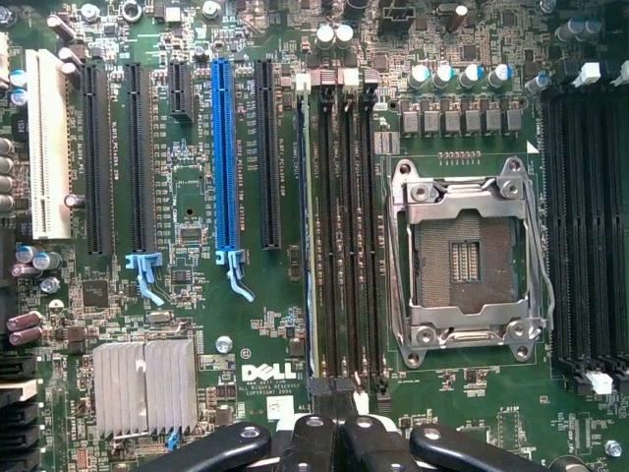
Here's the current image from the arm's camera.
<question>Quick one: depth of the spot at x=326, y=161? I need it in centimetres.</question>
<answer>About 19.0 cm.</answer>
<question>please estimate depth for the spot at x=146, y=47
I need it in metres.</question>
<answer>About 0.189 m.</answer>
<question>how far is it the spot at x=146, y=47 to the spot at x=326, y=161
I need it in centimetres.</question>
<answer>About 10.5 cm.</answer>
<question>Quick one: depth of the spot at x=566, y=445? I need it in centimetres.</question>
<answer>About 19.7 cm.</answer>
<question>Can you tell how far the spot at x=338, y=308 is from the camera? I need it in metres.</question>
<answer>About 0.188 m.</answer>
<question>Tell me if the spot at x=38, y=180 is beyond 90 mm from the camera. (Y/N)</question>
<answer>Y.</answer>
